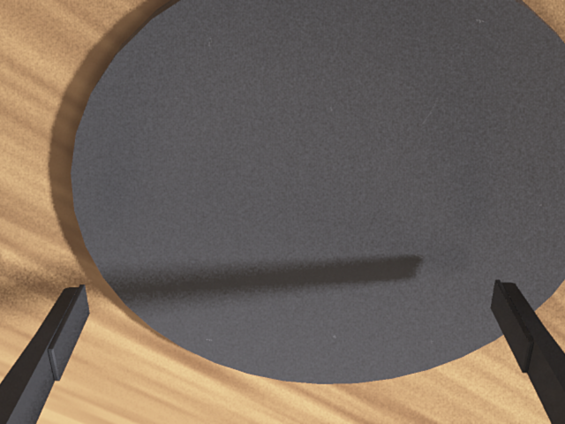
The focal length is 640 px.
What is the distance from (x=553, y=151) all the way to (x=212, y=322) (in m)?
0.08

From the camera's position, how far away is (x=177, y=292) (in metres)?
0.14

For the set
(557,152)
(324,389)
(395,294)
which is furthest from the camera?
(324,389)

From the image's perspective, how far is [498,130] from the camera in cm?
10.9

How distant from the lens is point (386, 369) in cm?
15.0

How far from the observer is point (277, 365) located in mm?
150

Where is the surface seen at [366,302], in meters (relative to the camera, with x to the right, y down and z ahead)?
(0.018, 0.019, 0.136)

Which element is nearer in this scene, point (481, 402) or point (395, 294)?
point (395, 294)

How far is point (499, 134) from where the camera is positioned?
4.33 inches

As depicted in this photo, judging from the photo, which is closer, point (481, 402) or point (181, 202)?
point (181, 202)

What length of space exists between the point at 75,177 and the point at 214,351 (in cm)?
5.2

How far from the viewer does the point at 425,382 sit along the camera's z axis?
0.522 feet

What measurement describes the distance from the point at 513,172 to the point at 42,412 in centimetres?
13.1

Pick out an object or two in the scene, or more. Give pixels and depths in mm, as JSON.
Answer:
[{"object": "coaster", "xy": [337, 178], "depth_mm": 117}]

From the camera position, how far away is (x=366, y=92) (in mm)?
106

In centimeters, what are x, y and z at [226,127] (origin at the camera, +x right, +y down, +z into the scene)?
(-1.0, -1.4, 11.1)

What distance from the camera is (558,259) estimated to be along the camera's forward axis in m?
0.13

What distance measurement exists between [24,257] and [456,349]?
0.315 ft
